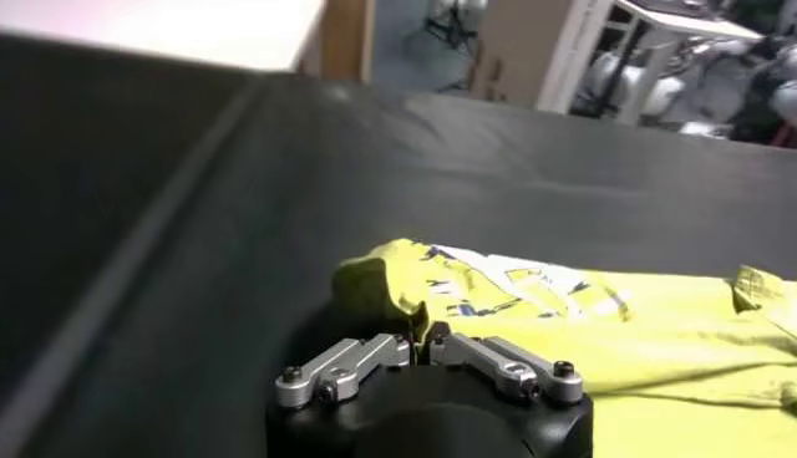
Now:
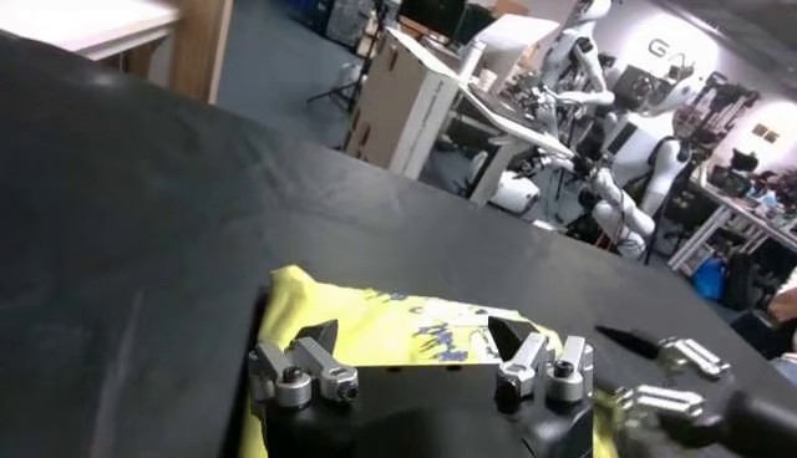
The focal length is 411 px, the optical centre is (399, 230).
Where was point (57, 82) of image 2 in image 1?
[333, 119]
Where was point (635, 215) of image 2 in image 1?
out of view
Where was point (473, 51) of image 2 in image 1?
out of view
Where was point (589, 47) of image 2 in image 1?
out of view
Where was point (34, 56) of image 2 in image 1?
[302, 99]
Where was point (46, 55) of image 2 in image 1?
[307, 94]
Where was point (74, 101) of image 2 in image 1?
[355, 134]
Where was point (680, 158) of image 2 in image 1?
out of view
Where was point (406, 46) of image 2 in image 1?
out of view
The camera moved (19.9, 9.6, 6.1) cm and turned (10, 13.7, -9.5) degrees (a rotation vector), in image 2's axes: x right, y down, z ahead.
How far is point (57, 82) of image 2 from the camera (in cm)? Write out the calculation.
Match in image 1: (333, 119)
Lens distortion: small
With the camera's turn undone = (333, 119) rotated by (-10, -13.7, 9.5) degrees = (245, 171)
Shift in x = 245 - 57 = 188 px
Pixels from centre = 245 - 399 = -154 px
Depth = (focal length × move right - pixels from centre × move ahead) / shift = (411 × 19.9 - (-154) × 6.1) / 188 = (8178.9 - (-939.4)) / 188 = 9118.3 / 188 = 48.5 cm
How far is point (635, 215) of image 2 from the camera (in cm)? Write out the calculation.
Match in image 1: out of view, so can't triangulate
Depth ≈ 180.7 cm
